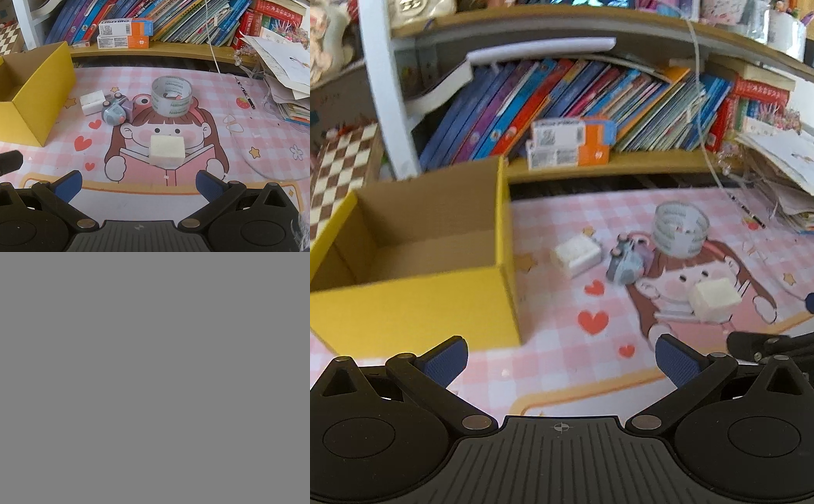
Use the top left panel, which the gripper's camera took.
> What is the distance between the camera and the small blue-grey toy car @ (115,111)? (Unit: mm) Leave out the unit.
301
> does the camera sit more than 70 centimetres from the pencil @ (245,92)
no
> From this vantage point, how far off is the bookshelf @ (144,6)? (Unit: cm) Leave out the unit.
40.8
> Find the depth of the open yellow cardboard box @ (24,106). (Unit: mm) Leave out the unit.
225
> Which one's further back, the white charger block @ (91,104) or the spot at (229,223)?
white charger block @ (91,104)
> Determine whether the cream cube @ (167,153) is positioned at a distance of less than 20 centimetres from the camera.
no
